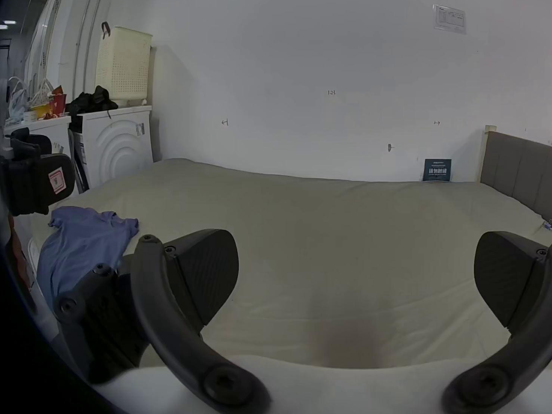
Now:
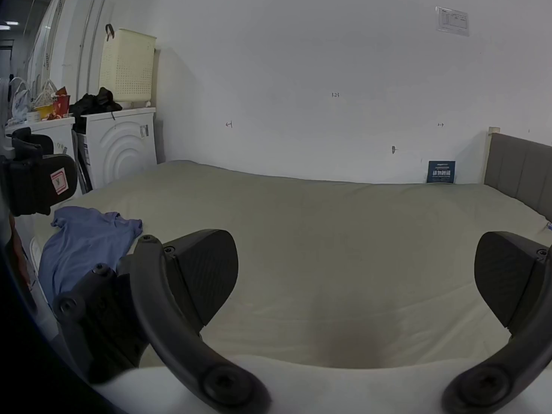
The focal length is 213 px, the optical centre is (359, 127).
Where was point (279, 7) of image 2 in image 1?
[275, 4]
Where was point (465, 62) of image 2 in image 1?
[461, 60]
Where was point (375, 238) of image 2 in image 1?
[371, 236]
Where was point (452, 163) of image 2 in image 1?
[448, 162]
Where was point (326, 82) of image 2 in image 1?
[322, 80]
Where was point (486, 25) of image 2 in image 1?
[484, 24]
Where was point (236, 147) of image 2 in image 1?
[231, 145]
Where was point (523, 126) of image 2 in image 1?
[519, 124]
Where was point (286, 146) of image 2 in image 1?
[282, 144]
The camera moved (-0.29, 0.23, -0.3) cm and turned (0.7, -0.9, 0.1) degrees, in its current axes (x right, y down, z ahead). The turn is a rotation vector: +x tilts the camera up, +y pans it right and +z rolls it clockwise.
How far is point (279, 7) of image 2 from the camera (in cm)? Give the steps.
Same point in image 1: (275, 4)
Lens distortion: too large to triangulate
Estimated depth ≈ 105.6 cm
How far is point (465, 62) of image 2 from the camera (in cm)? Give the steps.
Same point in image 1: (461, 60)
Lens distortion: too large to triangulate
Estimated depth ≈ 113.3 cm
